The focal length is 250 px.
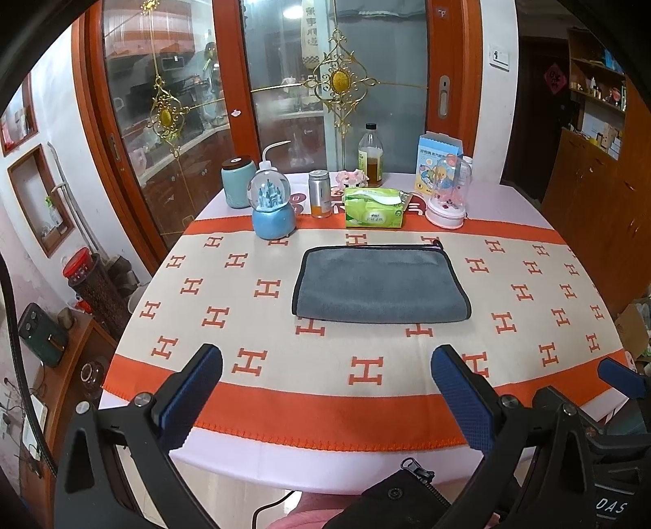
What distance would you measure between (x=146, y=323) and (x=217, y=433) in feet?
0.926

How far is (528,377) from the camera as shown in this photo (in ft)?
0.927

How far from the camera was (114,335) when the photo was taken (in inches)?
42.71

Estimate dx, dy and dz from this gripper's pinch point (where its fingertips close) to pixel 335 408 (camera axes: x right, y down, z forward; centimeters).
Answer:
(1.6, 14.2, 17.0)

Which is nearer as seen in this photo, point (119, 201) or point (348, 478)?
point (348, 478)

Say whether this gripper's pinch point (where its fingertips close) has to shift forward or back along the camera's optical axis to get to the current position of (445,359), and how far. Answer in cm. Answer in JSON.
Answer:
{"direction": "back", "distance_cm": 3.2}

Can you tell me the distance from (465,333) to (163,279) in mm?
631

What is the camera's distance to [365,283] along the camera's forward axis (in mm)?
441

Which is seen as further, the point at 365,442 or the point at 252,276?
the point at 252,276

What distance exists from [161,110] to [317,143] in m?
0.683

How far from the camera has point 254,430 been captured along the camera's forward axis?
0.918ft

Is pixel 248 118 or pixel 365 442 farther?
pixel 248 118

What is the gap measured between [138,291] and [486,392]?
173.9cm

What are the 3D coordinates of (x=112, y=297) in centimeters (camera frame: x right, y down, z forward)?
(-123.0, 12.5, 106.7)

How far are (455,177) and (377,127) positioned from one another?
16.29 inches

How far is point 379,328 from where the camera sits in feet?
1.269

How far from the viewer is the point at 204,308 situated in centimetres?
43.5

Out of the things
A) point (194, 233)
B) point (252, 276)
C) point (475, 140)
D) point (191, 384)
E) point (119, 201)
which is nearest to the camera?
point (191, 384)

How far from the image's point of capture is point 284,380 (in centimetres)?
33.3

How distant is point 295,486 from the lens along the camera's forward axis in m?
0.227

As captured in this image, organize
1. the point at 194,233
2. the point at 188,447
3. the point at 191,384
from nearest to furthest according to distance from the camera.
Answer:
the point at 191,384 < the point at 188,447 < the point at 194,233

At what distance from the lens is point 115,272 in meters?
1.174

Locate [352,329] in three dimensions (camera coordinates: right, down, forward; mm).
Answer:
(45, 85, 388)

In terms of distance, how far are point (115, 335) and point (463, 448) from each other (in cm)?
168.8

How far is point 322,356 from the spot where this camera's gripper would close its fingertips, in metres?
0.243

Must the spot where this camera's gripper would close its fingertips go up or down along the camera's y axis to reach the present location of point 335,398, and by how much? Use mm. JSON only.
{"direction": "down", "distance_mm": 132}

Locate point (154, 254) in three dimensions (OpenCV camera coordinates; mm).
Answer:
(-1006, -126, 1235)
